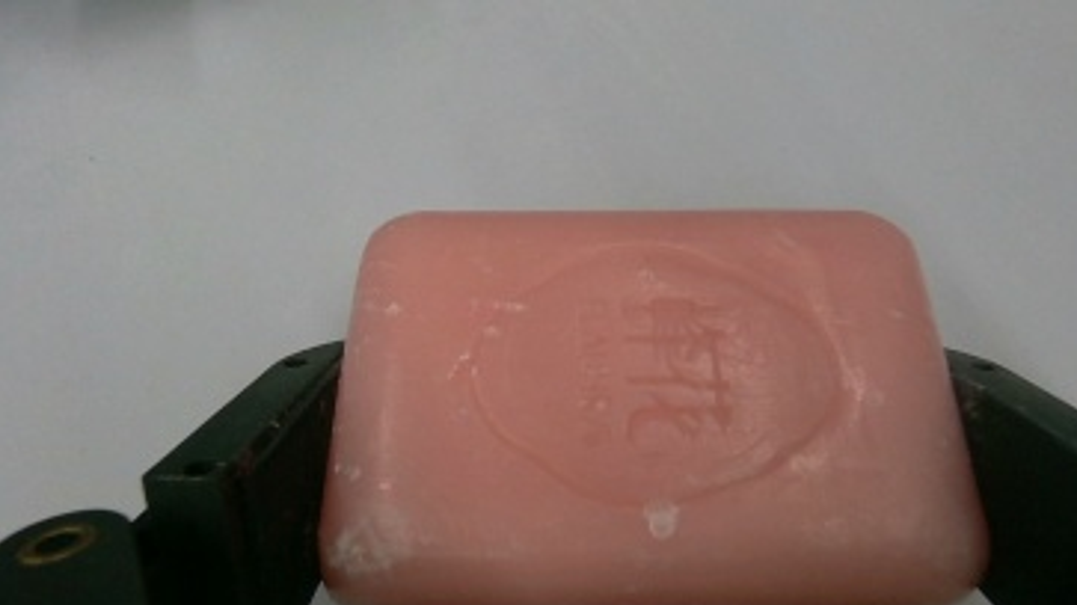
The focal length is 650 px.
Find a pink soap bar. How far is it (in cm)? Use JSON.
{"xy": [648, 422], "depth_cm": 7.4}
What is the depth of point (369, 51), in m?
0.142
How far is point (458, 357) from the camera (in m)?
0.078
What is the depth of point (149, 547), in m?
0.063
